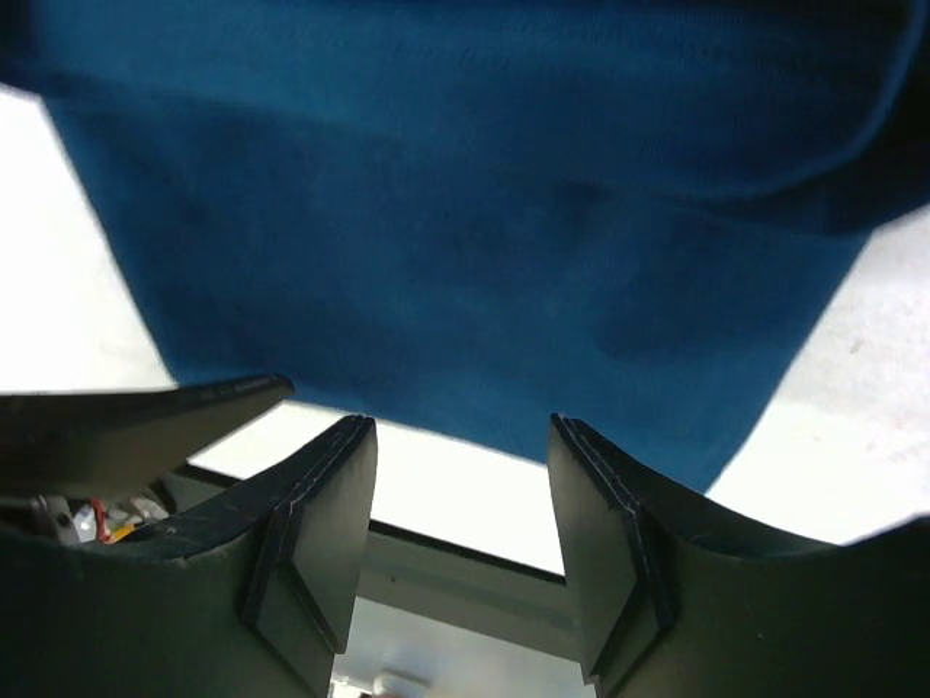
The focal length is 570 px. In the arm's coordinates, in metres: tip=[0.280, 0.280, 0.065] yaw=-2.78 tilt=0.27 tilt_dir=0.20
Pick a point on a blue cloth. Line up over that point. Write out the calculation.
Blue cloth: pixel (475, 217)
Going straight down, the gripper lands at: (491, 301)
Error right in the picture ~ -0.007 m
Error up in the picture ~ 0.028 m
Picture right, in the arm's axes = (cos(yaw), sin(yaw)) = (cos(-2.78), sin(-2.78)) = (-0.935, -0.354)
Picture up, in the arm's axes = (-sin(yaw), cos(yaw)) = (0.354, -0.935)
Move = error right * picture right + error up * picture up = -0.007 * (-0.935, -0.354) + 0.028 * (0.354, -0.935) = (0.016, -0.024) m
Target = tip + move = (0.280, 0.280) + (0.016, -0.024) = (0.296, 0.256) m
Distance to move = sqrt(0.016**2 + (-0.024)**2) = 0.029 m
Lined up before the move (within 0.02 m)? 0.029 >= 0.02, so no
